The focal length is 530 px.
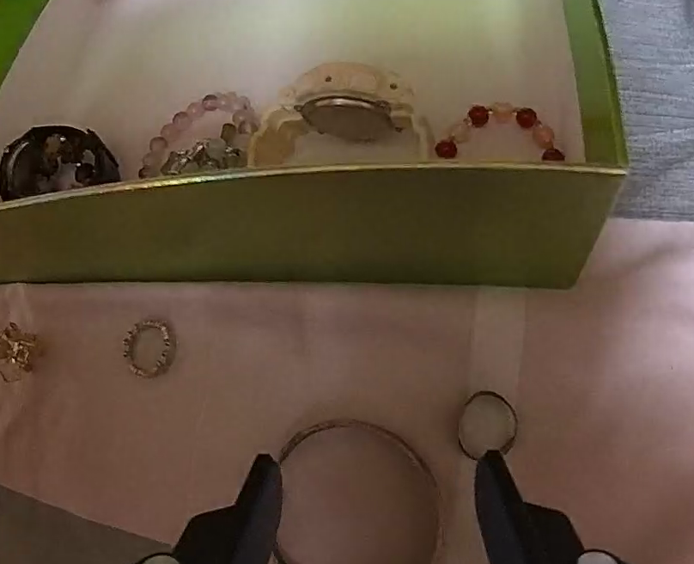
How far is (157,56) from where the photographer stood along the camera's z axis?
254 millimetres

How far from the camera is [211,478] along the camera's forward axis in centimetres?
16.9

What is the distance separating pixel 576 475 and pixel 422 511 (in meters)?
0.05

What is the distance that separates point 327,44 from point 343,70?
0.08m

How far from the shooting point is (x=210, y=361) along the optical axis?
18.4 cm

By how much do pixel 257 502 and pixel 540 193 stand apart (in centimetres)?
8.9

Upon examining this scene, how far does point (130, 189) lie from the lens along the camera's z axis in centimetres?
12.7

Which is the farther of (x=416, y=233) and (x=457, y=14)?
(x=457, y=14)

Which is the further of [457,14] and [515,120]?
[457,14]

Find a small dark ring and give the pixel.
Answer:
(487, 422)

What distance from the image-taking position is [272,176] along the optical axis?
11.8 cm

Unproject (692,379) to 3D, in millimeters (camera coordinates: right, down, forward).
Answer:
(111, 29, 143)

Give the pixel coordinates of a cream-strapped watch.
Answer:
(343, 117)

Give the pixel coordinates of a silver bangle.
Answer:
(361, 512)

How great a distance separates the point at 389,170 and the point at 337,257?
0.172 ft

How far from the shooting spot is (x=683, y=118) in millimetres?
175

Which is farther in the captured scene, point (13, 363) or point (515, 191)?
point (13, 363)

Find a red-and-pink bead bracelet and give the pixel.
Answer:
[498, 130]

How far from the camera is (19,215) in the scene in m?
0.14

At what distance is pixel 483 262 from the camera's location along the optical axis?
0.498 feet

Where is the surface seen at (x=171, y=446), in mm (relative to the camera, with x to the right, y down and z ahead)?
(-64, 58, 176)
